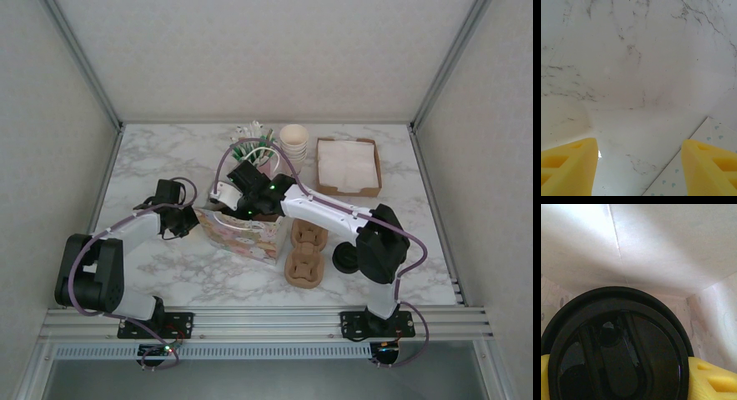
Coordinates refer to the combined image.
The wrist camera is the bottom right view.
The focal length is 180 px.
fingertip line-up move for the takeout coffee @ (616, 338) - 0.0 inches to the left and 0.6 inches up
